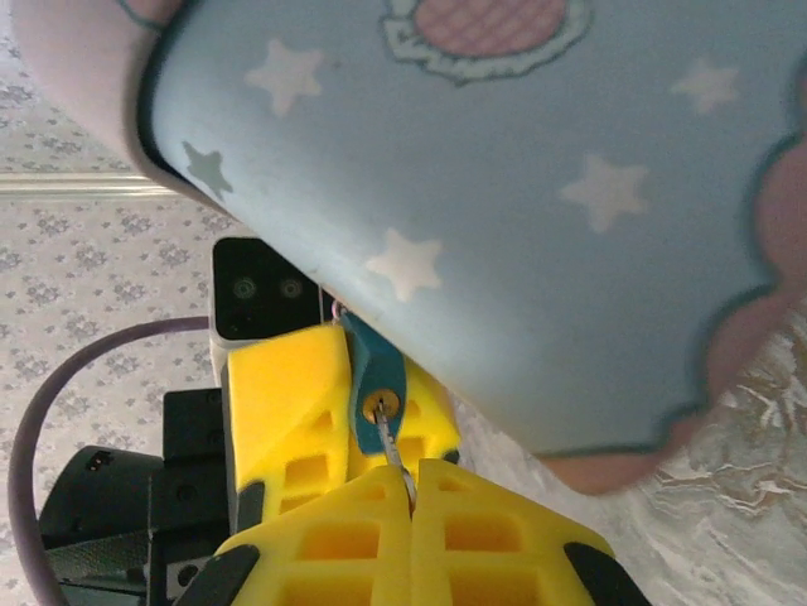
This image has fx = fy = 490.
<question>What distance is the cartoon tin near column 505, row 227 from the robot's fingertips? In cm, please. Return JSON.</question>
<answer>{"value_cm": 6.4}</answer>
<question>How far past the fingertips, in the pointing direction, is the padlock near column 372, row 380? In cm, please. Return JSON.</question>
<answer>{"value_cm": 1.5}</answer>
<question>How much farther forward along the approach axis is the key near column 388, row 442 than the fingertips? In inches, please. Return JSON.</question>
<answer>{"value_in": 0.5}</answer>
